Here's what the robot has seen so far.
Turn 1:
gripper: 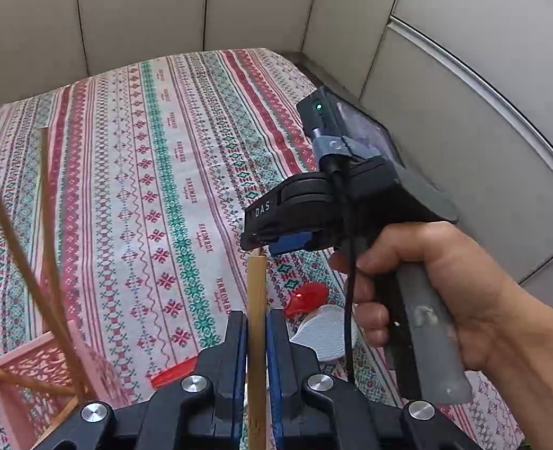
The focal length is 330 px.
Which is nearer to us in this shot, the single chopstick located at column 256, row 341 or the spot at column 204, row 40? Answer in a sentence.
In the comparison between the single chopstick located at column 256, row 341 and the spot at column 204, row 40, the closer to the camera is the single chopstick located at column 256, row 341.
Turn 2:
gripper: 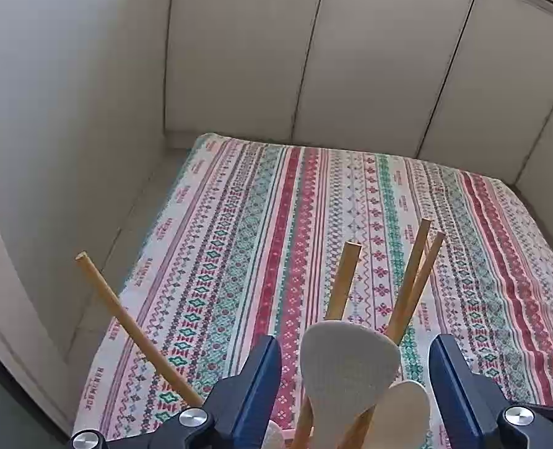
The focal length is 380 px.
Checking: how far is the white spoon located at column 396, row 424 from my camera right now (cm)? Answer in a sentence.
In camera coordinates, the white spoon located at column 396, row 424 has a depth of 16.1 cm.
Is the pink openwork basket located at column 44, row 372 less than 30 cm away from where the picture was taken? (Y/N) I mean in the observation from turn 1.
Y.
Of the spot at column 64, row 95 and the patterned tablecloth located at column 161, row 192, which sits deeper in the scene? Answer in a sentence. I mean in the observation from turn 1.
Of the pair the spot at column 64, row 95 and the patterned tablecloth located at column 161, row 192, the one farther out is the spot at column 64, row 95.
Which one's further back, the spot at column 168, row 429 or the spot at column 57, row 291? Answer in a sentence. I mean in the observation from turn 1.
As for the spot at column 168, row 429 and the spot at column 57, row 291, the farther away is the spot at column 57, row 291.
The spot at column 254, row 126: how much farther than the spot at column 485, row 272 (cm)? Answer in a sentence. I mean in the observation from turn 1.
With the spot at column 485, row 272 set to zero depth, the spot at column 254, row 126 sits at 31.2 cm.
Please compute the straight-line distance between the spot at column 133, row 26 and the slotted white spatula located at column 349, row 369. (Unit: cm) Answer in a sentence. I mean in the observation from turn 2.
distance from the spot at column 133, row 26 to the slotted white spatula located at column 349, row 369 is roughly 84.3 cm
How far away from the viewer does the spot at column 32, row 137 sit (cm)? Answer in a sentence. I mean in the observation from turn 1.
The z-distance from the camera to the spot at column 32, row 137 is 37.7 cm.
